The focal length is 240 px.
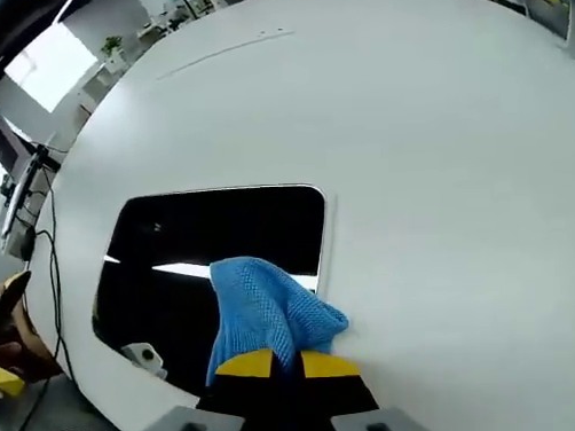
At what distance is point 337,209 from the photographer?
0.516 ft

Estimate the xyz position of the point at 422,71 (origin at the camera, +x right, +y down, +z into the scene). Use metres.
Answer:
(0.151, -0.166, 0.205)

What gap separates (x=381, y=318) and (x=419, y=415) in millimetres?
68

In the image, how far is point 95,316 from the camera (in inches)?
7.02

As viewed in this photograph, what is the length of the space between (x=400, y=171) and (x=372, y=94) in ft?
0.31

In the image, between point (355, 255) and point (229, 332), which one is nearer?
point (229, 332)

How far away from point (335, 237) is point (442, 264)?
7.2 cm

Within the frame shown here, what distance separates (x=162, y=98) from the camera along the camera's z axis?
1.152 ft

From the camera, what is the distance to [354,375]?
0.07m

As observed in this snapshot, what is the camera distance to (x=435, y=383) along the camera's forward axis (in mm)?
94

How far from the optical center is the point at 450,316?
4.28 inches

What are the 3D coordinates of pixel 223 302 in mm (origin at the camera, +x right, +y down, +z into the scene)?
(-35, 47, 124)

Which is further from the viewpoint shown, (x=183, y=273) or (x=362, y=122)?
(x=362, y=122)

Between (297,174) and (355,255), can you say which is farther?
(297,174)

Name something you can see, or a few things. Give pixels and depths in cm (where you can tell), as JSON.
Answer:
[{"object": "blue cloth", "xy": [262, 314], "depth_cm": 10.8}, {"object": "large white table", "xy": [443, 159], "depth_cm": 15.3}, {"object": "dark mirror", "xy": [191, 251]}]

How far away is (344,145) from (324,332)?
138 millimetres

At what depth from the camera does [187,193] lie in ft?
0.67

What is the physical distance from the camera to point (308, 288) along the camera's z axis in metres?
0.13
